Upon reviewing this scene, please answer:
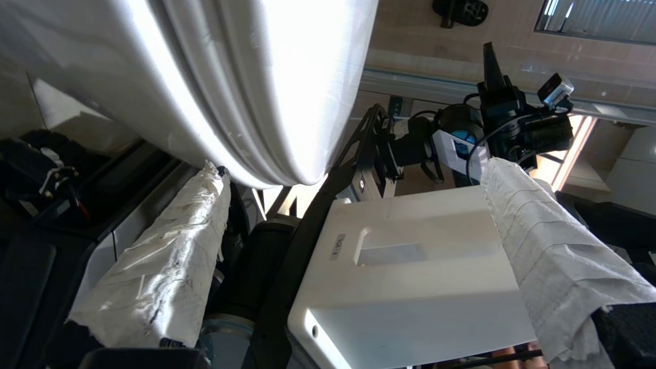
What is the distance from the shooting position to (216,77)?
0.13 meters

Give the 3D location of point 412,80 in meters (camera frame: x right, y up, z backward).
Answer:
(0.279, 0.343, -1.165)

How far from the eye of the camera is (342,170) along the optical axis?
1.734ft

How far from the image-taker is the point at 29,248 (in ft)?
1.05

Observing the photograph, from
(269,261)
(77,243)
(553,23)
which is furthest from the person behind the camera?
(553,23)

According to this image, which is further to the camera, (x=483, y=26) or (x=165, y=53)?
(x=483, y=26)

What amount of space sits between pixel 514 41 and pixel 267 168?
1.66 m

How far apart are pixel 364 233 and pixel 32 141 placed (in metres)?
0.42

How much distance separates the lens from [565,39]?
1445 mm

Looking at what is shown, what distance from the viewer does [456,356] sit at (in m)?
0.34

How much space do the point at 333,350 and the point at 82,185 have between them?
32.2 cm

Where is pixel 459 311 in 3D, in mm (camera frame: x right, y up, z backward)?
(113, -110, -299)

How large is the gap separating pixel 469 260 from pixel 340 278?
0.417 feet

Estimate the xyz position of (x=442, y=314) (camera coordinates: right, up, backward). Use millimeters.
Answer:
(100, -114, -305)

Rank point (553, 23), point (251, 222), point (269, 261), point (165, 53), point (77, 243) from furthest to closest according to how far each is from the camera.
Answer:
point (553, 23), point (251, 222), point (269, 261), point (77, 243), point (165, 53)

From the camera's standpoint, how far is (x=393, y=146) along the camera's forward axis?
2.052 feet

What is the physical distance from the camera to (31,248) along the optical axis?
319 millimetres

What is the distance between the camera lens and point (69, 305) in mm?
312

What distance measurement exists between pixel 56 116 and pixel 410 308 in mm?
527

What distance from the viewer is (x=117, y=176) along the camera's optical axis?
1.247 feet

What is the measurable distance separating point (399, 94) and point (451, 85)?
0.538 feet

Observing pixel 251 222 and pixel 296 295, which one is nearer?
pixel 296 295
